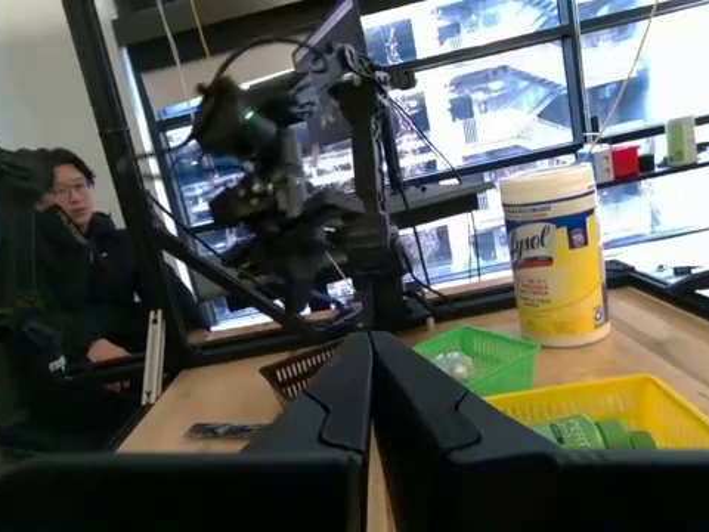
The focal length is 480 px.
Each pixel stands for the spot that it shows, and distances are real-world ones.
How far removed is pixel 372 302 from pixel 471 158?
3066 millimetres

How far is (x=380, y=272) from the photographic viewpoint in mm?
742

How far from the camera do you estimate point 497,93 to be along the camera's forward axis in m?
3.502

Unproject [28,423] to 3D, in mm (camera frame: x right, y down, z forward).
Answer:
(-915, 442, 1290)

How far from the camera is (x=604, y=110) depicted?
136.71 inches

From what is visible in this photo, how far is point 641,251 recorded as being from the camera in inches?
133.17

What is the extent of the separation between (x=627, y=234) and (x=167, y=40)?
136.85 inches

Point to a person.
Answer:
(70, 251)

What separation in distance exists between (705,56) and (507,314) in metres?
3.712

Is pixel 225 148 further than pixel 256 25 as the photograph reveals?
No

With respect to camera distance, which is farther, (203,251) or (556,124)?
(556,124)

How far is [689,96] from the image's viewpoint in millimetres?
3420

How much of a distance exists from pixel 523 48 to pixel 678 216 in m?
1.590

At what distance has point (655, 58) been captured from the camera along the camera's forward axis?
3391mm

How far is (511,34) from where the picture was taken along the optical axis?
3.429 m

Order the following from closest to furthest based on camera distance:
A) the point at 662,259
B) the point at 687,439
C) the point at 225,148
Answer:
the point at 687,439, the point at 225,148, the point at 662,259

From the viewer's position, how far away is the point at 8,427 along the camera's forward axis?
1.314 metres

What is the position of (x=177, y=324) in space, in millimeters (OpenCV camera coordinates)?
(-283, 94, 755)
